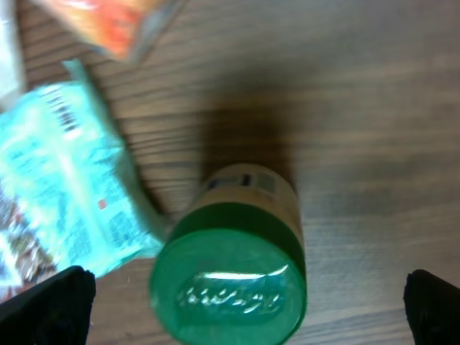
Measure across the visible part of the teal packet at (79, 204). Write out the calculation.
Physical size ~ 11.1 cm
Edges: (22, 97), (113, 268)
Size in the image = sqrt((113 - 22)**2 + (268 - 97)**2) = 194 px
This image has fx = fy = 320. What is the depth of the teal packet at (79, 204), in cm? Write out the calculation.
Distance from the camera = focal length * physical size / size in the image = 320 * 11.1 / 194 = 18.3 cm
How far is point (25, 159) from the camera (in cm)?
17.9
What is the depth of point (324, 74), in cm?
17.7
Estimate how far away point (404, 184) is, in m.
0.193
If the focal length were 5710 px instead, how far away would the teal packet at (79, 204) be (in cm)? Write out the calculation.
Distance from the camera = focal length * physical size / size in the image = 5710 * 11.1 / 194 = 326.7 cm
